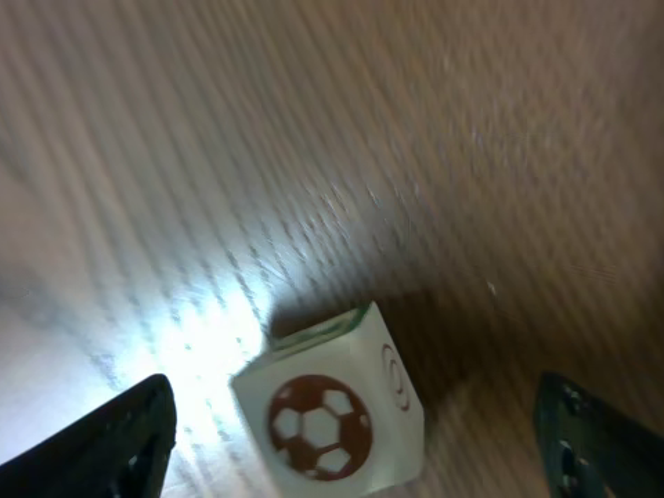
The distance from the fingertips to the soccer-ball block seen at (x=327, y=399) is 14 mm.
